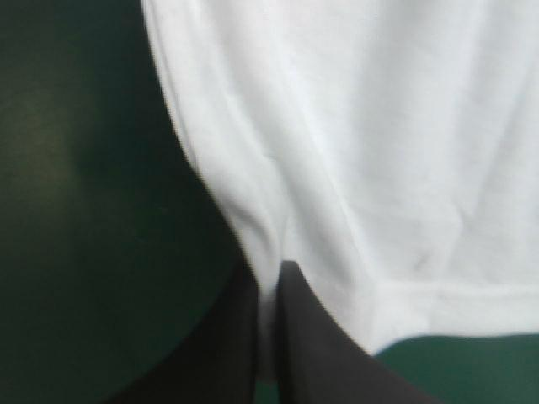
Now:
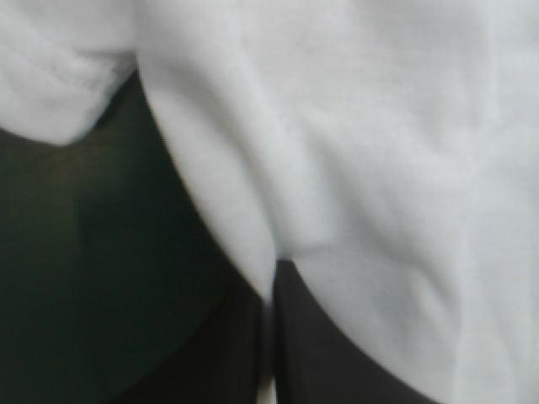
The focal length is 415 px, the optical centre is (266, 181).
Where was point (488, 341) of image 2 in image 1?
[424, 223]
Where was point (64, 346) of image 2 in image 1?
[49, 284]
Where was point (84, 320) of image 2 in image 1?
[63, 257]
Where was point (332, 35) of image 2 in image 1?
out of view
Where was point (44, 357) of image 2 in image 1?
[33, 297]
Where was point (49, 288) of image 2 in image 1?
[25, 232]
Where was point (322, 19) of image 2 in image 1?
out of view
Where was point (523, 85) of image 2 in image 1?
out of view
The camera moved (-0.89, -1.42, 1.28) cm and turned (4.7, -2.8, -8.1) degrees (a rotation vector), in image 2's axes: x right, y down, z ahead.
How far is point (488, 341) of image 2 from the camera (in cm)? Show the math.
Match in image 1: (424, 223)
Lens distortion: small
With the camera's turn undone = (424, 223) rotated by (-4.7, 2.8, 8.1) degrees = (440, 283)
Disparity in y = 283 − 341 = -58 px
Pixels from centre = 283 − 181 = 102 px
Depth = (focal length × move down − pixels from centre × move ahead) / disparity = (415 × (-1.42) − 102 × 1.28) / (-58) = (-589.3 − 130.56) / (-58) = -719.86 / (-58) = 12.4 cm
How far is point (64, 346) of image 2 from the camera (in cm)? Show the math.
Match in image 1: (49, 284)
Lens distortion: small
With the camera's turn undone = (49, 284) rotated by (-4.7, 2.8, 8.1) degrees = (55, 287)
Disparity in y = 287 − 346 = -59 px
Pixels from centre = 287 − 181 = 106 px
Depth = (focal length × move down − pixels from centre × move ahead) / disparity = (415 × (-1.42) − 106 × 1.28) / (-59) = (-589.3 − 135.68) / (-59) = -724.98 / (-59) = 12.3 cm
